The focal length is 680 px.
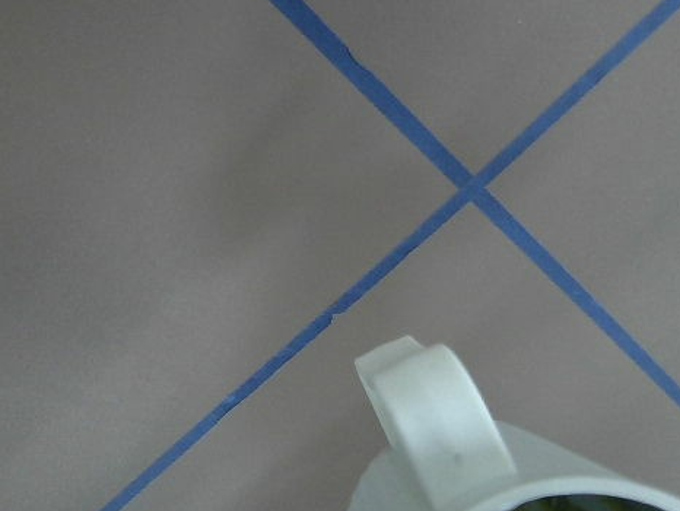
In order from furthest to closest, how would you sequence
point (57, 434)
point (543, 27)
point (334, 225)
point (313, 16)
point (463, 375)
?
1. point (57, 434)
2. point (334, 225)
3. point (543, 27)
4. point (313, 16)
5. point (463, 375)

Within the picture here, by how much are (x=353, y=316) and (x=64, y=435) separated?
0.179 m

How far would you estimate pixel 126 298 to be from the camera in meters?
0.345

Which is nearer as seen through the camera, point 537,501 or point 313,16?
point 537,501

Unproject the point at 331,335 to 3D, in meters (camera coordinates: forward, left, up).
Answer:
(0.387, 0.005, -0.045)

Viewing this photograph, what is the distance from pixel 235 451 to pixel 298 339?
92mm

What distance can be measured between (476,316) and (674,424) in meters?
0.208

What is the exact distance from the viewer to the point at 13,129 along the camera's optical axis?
11.41 inches

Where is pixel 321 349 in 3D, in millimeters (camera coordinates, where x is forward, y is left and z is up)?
(391, 11, -54)

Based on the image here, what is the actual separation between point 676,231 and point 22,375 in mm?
376

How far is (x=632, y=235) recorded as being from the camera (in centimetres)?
39.6

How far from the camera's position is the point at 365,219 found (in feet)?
1.154

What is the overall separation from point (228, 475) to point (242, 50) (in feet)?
0.875

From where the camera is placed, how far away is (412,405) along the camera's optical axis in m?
0.125

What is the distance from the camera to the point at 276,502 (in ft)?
1.484

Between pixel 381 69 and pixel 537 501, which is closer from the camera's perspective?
pixel 537 501

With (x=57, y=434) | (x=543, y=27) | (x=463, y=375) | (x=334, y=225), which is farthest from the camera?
(x=57, y=434)

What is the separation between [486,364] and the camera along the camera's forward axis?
42.6 centimetres

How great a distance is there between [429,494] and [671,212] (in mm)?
330

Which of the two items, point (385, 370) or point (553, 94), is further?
point (553, 94)

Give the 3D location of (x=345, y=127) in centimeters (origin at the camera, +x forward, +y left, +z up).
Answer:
(32.3, -0.2, 6.1)

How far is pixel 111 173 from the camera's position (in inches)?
12.18

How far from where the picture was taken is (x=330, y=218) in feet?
1.137
